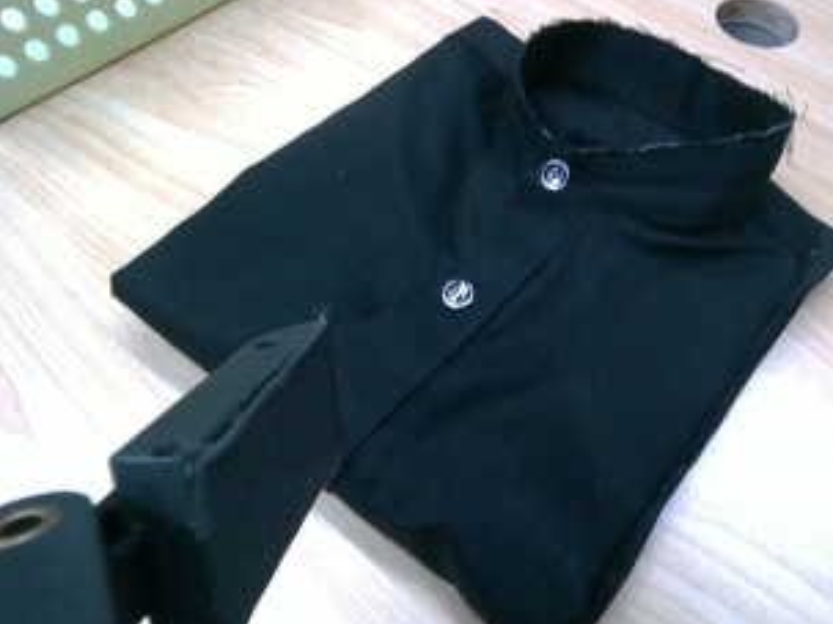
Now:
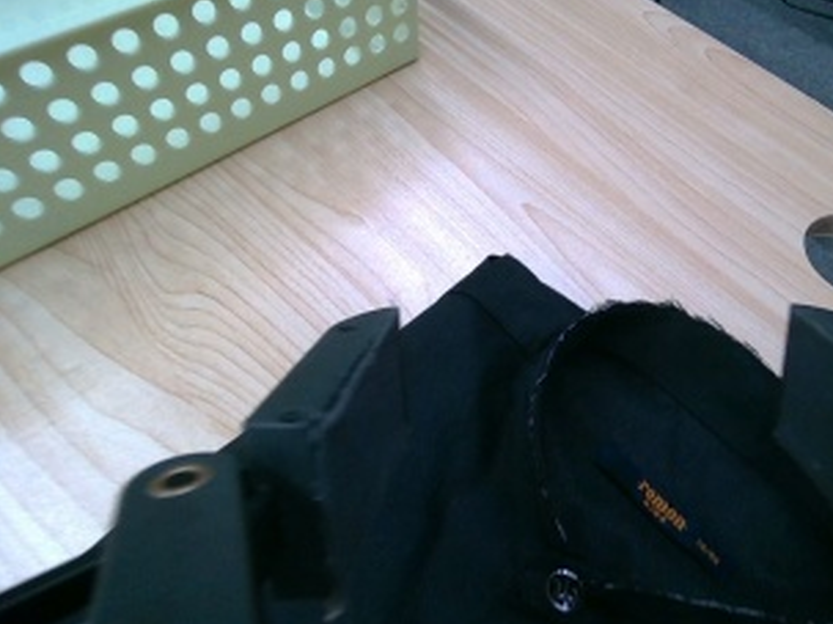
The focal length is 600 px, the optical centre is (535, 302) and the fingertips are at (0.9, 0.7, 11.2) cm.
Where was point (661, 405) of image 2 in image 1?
[612, 107]
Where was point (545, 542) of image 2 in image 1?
[538, 148]
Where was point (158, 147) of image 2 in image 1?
out of view
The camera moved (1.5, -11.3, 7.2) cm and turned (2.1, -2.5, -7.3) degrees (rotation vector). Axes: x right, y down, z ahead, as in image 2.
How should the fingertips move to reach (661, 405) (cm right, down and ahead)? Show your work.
Match in image 1: (612, 107)
Lens distortion: small
Without the rotation = (612, 107) rotated by (-2.1, 2.5, 7.3) degrees = (660, 143)
Shift in y = 143 − 405 = -262 px
Pixels from centre = 143 − 302 = -159 px
Depth = (focal length × move down − pixels from centre × move ahead) ÷ shift = (600 × (-11.3) − (-159) × 7.2) ÷ (-262) = (-6780 − (-1144.8)) ÷ (-262) = -5635.2 ÷ (-262) = 21.5 cm
Right of the camera = (x − centre x) × depth ÷ focal length = (661 − 535) × 21.5 ÷ 600 = 4.5 cm
Down from the camera = (y − centre y) × depth ÷ focal length = (405 − 302) × 21.5 ÷ 600 = 3.7 cm
From the fingertips = (right, down, depth) − fingertips = (4.5, 3.7, 21.5) − (0.9, 0.7, 11.2) = (3.6, 3.0, 10.3) cm
Would closing now pinch that exact spot? no
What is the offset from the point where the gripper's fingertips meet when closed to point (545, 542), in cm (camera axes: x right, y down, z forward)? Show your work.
Match in image 1: (538, 148)
Lens distortion: small
Without the rotation = (538, 148) rotated by (-2.1, 2.5, 7.3) degrees = (582, 174)
Shift in y = 174 − 542 = -368 px
Pixels from centre = 174 − 302 = -128 px
Depth = (focal length × move down − pixels from centre × move ahead) ÷ shift = (600 × (-11.3) − (-128) × 7.2) ÷ (-368) = (-6780 − (-921.6)) ÷ (-368) = -5858.4 ÷ (-368) = 15.9 cm
Right of the camera = (x − centre x) × depth ÷ focal length = (545 − 535) × 15.9 ÷ 600 = 0.3 cm
Down from the camera = (y − centre y) × depth ÷ focal length = (542 − 302) × 15.9 ÷ 600 = 6.4 cm
From the fingertips = (right, down, depth) − fingertips = (0.3, 6.4, 15.9) − (0.9, 0.7, 11.2) = (-0.6, 5.7, 4.7) cm
Would closing now pinch that exact spot? no
